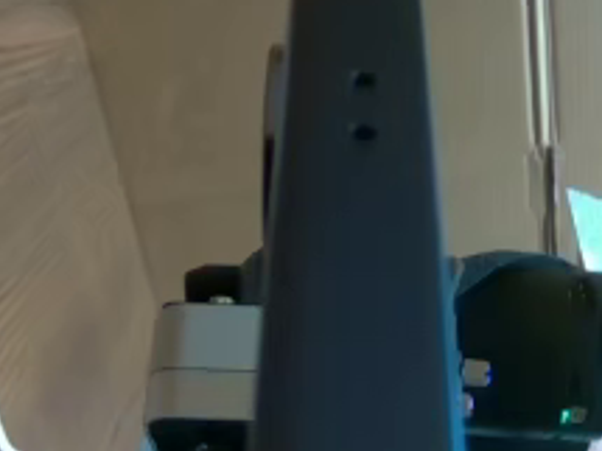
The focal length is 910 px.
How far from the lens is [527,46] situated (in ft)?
2.930

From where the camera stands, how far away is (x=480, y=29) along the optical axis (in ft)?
2.921

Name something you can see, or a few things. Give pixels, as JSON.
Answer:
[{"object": "phone", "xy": [354, 306]}]

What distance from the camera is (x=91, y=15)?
91.5 centimetres

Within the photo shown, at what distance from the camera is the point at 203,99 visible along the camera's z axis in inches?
36.88

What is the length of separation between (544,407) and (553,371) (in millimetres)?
12

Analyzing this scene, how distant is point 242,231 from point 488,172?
0.872 feet

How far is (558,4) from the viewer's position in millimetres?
877

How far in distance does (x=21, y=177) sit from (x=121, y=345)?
0.226 meters

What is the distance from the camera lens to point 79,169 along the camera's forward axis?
854 mm

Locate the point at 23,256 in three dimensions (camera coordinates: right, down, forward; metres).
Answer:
(-0.217, 0.025, 0.715)

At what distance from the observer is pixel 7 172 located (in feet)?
2.335

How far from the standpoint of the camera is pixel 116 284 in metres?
0.897

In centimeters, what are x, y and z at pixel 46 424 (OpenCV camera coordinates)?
(-20.2, 15.8, 70.7)
